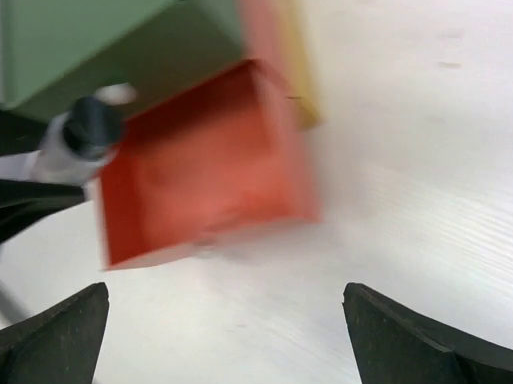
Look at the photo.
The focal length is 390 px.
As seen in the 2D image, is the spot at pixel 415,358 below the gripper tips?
Yes
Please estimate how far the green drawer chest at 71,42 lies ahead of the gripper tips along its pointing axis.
18.7 cm
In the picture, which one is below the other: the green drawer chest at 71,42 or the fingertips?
The fingertips
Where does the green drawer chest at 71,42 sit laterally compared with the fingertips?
Left by 10.1 cm
